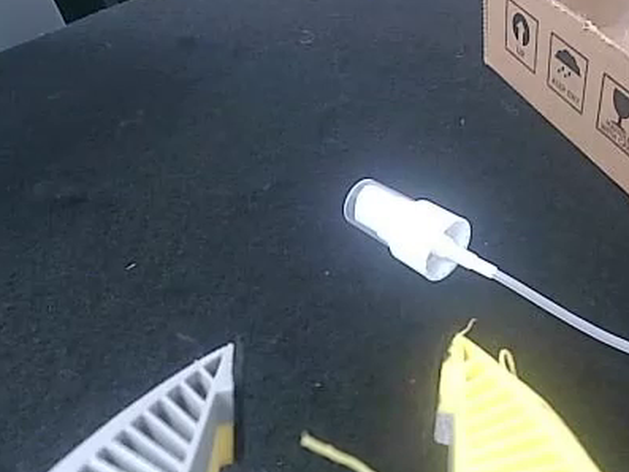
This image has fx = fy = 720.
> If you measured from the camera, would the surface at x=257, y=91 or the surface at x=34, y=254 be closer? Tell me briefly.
The surface at x=34, y=254, it seems.
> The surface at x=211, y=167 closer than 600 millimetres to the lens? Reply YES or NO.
YES.
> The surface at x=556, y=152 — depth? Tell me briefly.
Maybe 264 millimetres.
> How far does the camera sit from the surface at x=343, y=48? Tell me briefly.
339 millimetres, roughly.
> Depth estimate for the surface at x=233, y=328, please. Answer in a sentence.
The camera is 232 millimetres from the surface at x=233, y=328.
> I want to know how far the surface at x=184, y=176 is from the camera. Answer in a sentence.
The camera is 291 millimetres from the surface at x=184, y=176.
